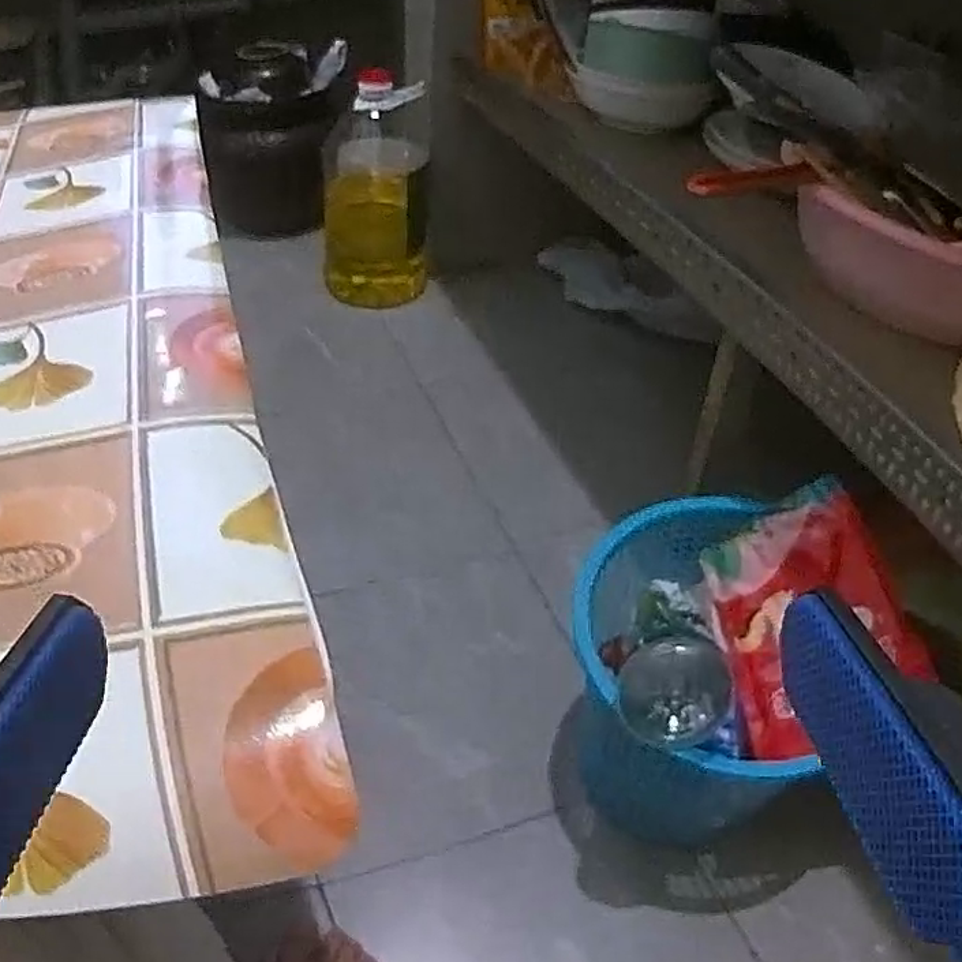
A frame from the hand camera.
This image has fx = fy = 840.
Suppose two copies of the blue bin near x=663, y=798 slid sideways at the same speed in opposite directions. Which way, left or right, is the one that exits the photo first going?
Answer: Right.
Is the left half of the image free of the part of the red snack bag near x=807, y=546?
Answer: Yes.
